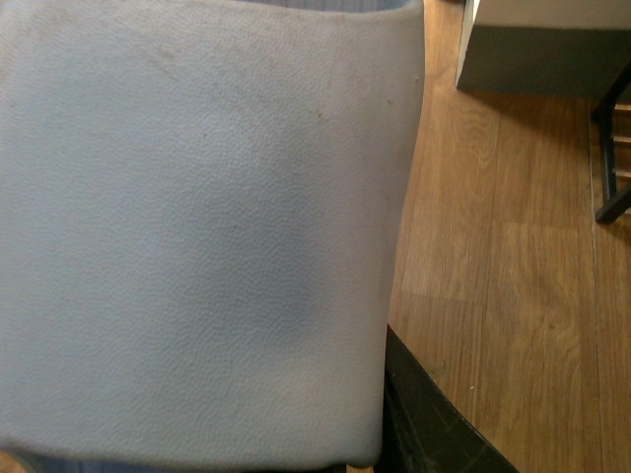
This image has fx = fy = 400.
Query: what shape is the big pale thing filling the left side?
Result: roughly rectangular with rounded corners
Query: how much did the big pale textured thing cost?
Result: i can't tell its price from the photo.
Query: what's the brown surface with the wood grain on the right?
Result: it looks like a wood or wood-look floor.
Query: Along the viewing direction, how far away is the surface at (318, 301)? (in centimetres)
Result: 6.4 cm
